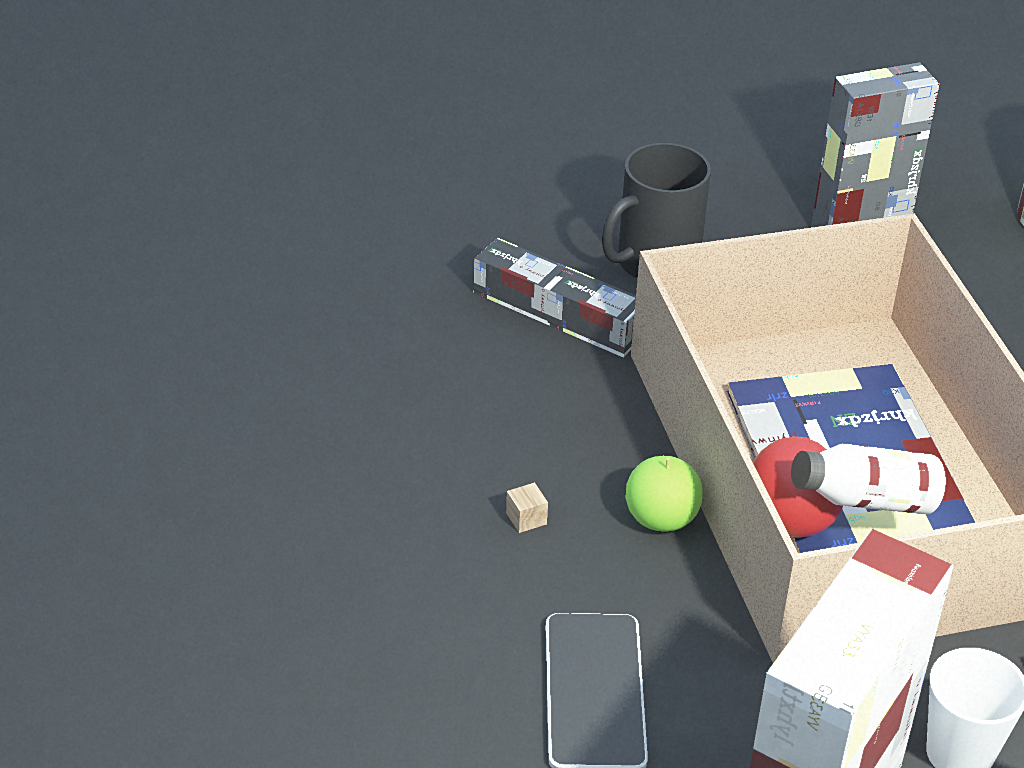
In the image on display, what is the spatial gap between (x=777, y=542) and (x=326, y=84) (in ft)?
2.898

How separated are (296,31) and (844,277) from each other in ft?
2.451

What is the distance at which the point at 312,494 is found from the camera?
1620 millimetres

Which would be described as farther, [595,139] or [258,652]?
[595,139]

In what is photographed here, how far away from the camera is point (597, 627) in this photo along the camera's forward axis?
1.507 m

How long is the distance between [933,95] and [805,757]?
796mm

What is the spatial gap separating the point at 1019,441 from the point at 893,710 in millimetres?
379

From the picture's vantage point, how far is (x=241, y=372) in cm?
173.4

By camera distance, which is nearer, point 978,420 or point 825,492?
point 825,492

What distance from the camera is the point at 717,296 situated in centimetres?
173.8

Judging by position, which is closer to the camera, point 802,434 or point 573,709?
point 573,709

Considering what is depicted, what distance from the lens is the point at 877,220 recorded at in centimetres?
173.1

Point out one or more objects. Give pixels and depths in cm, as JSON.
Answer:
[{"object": "cup", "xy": [973, 696], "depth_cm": 142.9}, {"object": "mug", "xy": [658, 208], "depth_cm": 179.0}]

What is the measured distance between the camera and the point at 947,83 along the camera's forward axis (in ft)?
6.982

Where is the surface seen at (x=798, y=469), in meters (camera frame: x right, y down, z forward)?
(0.223, 0.066, 1.496)

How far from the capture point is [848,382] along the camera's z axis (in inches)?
67.90

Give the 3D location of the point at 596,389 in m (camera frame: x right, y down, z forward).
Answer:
(0.076, 0.005, 1.730)

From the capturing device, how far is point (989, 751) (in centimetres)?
138.8
